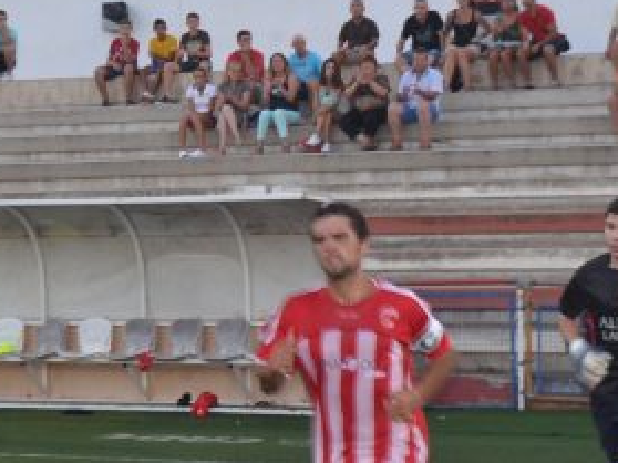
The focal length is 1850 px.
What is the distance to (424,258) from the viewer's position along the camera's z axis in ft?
70.9

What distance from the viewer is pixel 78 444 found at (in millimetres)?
16693

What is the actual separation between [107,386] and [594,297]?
10611 millimetres

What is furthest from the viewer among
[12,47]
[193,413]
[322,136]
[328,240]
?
[12,47]

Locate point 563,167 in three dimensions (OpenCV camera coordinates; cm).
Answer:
(308, -78, 2228)

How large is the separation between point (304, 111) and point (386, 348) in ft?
61.2

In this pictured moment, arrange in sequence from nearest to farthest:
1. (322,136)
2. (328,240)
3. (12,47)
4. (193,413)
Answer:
1. (328,240)
2. (193,413)
3. (322,136)
4. (12,47)

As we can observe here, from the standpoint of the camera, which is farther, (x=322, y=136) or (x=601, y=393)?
(x=322, y=136)

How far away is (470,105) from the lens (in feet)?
81.0

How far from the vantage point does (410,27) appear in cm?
2480

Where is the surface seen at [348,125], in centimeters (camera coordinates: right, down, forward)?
(52, -139, 2414)

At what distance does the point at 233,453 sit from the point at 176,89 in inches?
483

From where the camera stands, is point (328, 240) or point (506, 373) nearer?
point (328, 240)

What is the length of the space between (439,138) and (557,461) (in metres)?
9.91

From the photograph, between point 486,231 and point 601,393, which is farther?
point 486,231

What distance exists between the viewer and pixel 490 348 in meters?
19.0

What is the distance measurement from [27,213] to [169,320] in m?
1.88

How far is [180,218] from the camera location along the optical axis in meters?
19.4

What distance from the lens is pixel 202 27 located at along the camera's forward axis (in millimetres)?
29894

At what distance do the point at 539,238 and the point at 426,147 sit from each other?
2.68 metres

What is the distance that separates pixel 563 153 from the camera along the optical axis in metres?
22.2

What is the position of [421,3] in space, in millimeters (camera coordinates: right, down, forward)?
(1533, -3097, 24972)

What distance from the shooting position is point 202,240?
1951 cm
